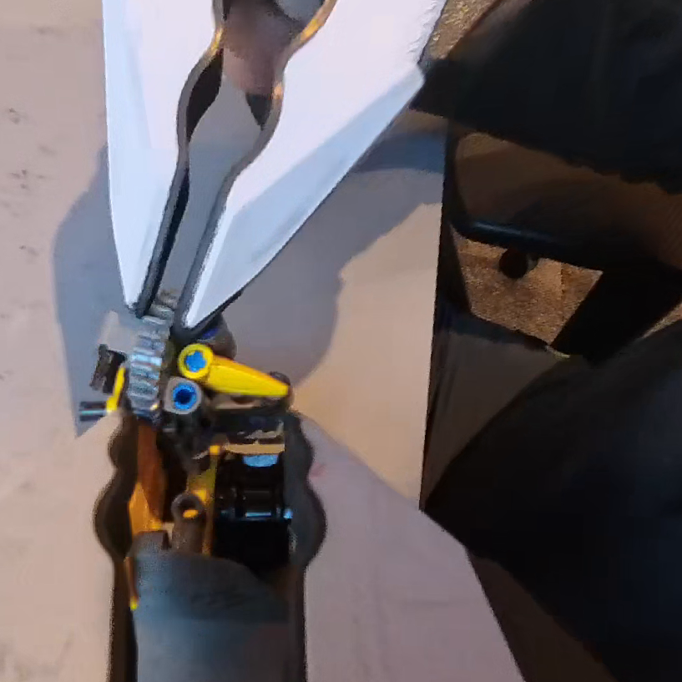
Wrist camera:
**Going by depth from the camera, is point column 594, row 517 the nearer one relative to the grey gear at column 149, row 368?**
No.

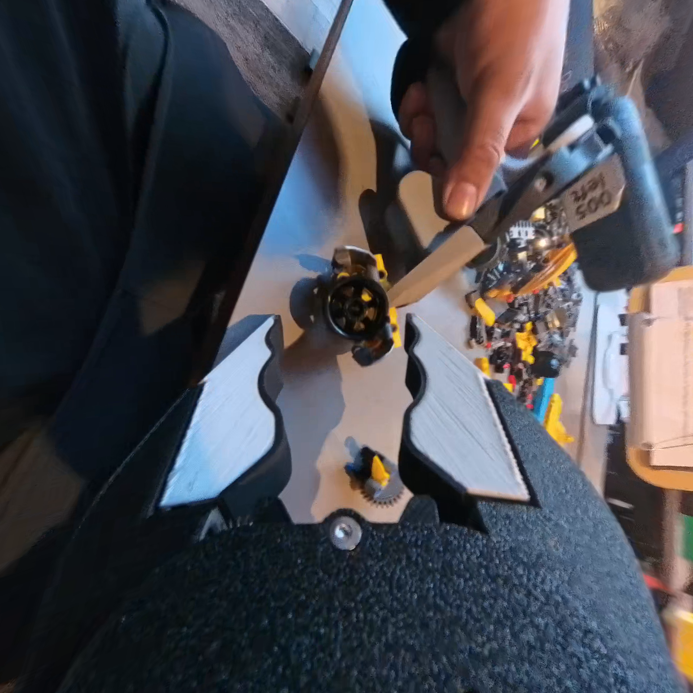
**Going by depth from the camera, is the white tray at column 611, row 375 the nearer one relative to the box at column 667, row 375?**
No.

